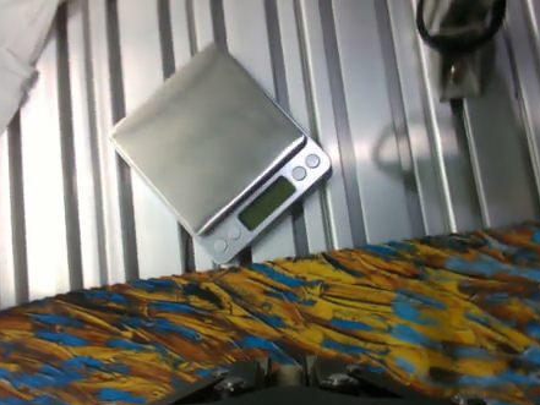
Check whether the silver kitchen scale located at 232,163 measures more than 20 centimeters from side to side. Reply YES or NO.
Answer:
NO.
